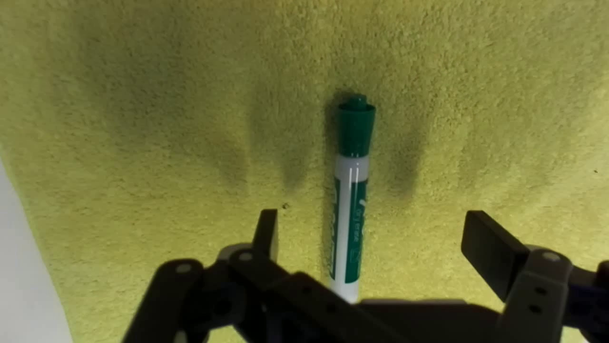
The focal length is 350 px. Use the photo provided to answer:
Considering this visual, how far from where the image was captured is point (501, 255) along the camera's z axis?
12.9 cm

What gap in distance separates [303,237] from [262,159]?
55 millimetres

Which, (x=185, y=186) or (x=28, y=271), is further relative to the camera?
(x=28, y=271)

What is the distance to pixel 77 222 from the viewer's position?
0.636 ft

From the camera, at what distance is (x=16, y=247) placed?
0.203 metres

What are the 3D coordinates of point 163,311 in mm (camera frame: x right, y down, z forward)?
(-36, 35, 89)

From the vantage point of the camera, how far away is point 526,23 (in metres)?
0.159

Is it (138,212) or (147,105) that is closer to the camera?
(147,105)

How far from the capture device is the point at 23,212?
0.192 meters

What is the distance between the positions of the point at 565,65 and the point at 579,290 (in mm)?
112

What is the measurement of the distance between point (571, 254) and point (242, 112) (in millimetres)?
216

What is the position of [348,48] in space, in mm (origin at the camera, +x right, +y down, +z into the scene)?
(19, -57, 159)

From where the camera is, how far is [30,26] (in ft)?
0.494

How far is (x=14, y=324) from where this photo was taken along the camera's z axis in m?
0.229

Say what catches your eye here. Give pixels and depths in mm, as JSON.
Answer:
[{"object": "green marker", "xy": [351, 214], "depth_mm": 181}]

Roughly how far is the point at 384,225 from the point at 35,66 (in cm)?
19.0

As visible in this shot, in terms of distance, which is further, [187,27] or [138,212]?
[138,212]

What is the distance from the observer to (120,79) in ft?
0.530
